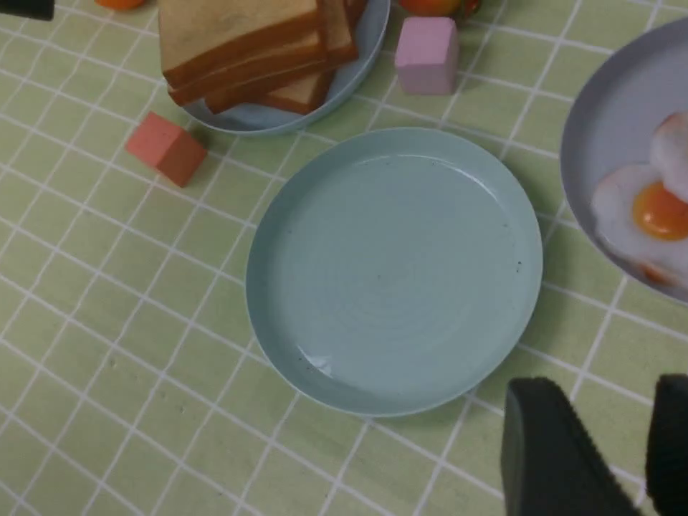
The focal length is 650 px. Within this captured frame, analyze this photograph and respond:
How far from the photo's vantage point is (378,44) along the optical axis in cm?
46.1

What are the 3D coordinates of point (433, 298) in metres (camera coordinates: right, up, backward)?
(0.055, -0.025, -0.394)

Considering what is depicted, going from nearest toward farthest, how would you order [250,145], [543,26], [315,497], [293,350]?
[315,497] < [293,350] < [543,26] < [250,145]

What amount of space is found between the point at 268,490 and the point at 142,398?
11.2 cm

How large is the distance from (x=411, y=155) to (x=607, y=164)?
12.0 centimetres

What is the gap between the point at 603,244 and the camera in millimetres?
368

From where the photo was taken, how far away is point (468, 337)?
14.91 inches

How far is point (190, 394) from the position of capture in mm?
425

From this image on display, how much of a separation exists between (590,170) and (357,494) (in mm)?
233

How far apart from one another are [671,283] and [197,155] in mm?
327

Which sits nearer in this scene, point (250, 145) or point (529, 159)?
point (529, 159)

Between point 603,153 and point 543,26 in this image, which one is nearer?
point 603,153

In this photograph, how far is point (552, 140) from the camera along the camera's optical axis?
0.41 m

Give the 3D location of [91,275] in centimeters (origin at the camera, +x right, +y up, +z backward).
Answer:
(-18.9, -1.3, -48.7)

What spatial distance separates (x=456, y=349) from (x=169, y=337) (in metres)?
0.20

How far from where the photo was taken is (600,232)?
1.214 ft

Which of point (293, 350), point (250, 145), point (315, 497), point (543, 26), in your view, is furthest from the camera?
point (250, 145)

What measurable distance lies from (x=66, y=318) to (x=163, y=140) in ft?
0.49

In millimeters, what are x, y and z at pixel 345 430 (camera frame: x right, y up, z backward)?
(1, -102, -384)

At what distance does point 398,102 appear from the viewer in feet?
1.50

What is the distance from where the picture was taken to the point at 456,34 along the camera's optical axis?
1.418 feet

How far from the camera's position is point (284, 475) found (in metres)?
0.39

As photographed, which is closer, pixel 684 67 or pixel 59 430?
pixel 684 67
